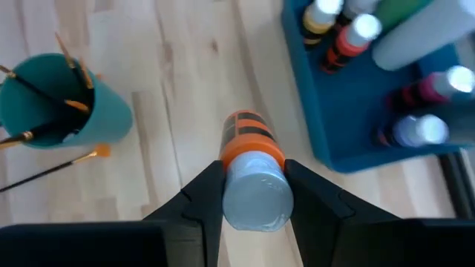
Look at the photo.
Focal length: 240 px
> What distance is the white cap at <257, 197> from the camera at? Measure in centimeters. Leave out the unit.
8.7
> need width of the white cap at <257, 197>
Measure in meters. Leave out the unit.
0.024
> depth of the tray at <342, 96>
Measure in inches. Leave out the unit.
13.6
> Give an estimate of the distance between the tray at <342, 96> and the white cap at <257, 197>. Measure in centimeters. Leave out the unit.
30.5
